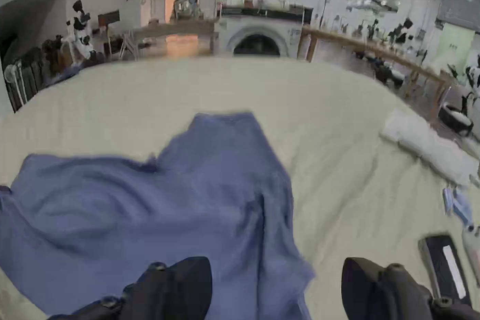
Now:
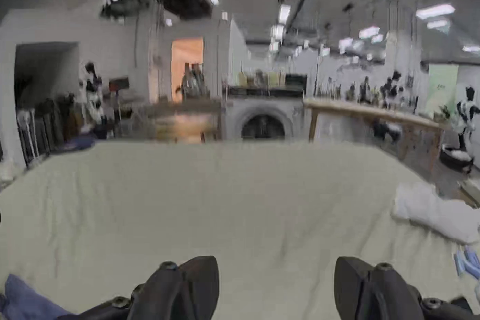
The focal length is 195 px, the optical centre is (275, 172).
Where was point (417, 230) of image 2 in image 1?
[406, 154]
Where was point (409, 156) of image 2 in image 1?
[409, 105]
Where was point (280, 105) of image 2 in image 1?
[277, 26]
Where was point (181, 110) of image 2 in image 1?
[173, 33]
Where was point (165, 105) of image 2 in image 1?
[156, 27]
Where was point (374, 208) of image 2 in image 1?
[363, 125]
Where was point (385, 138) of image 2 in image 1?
[386, 83]
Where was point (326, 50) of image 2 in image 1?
out of view
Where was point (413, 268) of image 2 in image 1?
[398, 189]
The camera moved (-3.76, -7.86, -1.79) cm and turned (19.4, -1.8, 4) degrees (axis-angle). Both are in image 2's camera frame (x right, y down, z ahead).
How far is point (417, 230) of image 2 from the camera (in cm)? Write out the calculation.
In image 1: (406, 154)
Lens distortion: too large to triangulate
Depth by eye ≈ 40.2 cm
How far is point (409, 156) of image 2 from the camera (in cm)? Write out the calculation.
In image 1: (409, 105)
Lens distortion: too large to triangulate
Depth by eye ≈ 300.9 cm
